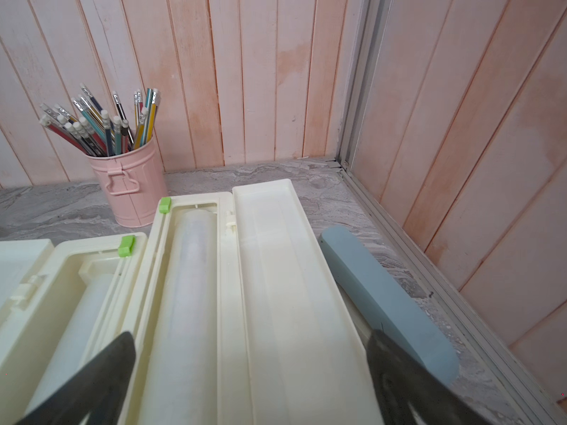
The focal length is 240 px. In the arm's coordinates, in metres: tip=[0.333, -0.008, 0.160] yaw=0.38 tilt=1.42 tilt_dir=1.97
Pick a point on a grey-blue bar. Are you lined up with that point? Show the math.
Grey-blue bar: pixel (387, 294)
Where the gripper would land if lowered vertically: (261, 413)
Offset right in the picture ≈ 0.115 m
Offset up in the picture ≈ 0.089 m
Picture right, in the arm's axes = (cos(yaw), sin(yaw)) = (cos(0.38), sin(0.38)) = (0.929, 0.371)
Picture up, in the arm's axes = (-sin(yaw), cos(yaw)) = (-0.371, 0.929)
Move = offset right × picture right + offset up × picture up = 0.115 × (0.929, 0.371) + 0.089 × (-0.371, 0.929) = (0.074, 0.125) m
New position = tip + move = (0.333, -0.008) + (0.074, 0.125) = (0.407, 0.117) m
Length of the move = √(0.074² + 0.125²) = 0.145 m
Lined up (within 0.02 m)? 0.145 ≥ 0.02, so no
